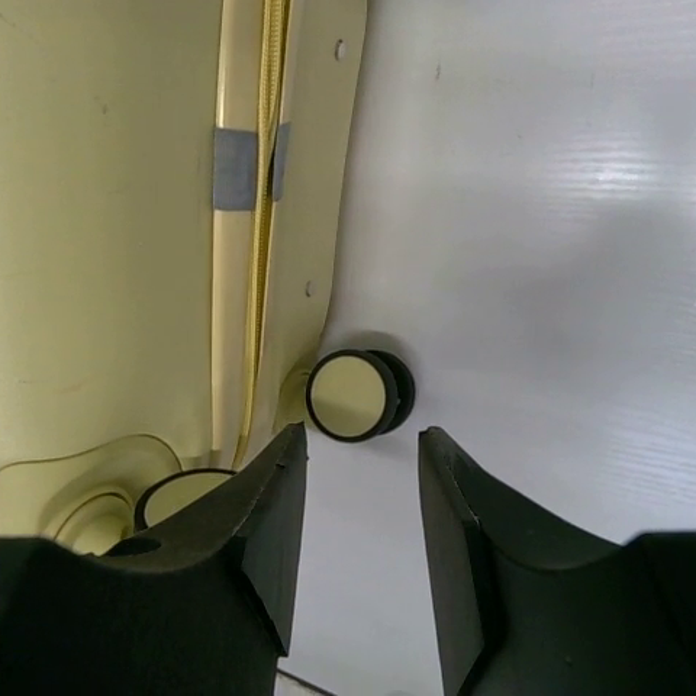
Q: If each object's y is its pixel distance from the top edge of the image, which is farther from zero, the shell @ (x=58, y=219) or the wheel @ (x=354, y=396)?
A: the wheel
Q: For the wheel @ (x=354, y=396) to have a larger x coordinate than the shell @ (x=58, y=219), which way must the x-axis increase across the image: right or left?
A: right
Q: With a depth crop keeping only points closer than some threshold, which of the shell @ (x=58, y=219) or the wheel @ (x=354, y=396) could be kept while the other is removed?
A: the shell
Q: Would a block dropped immediately to the image-left of the shell @ (x=58, y=219) crowd the space between the shell @ (x=58, y=219) and the wheel @ (x=354, y=396)?
A: no
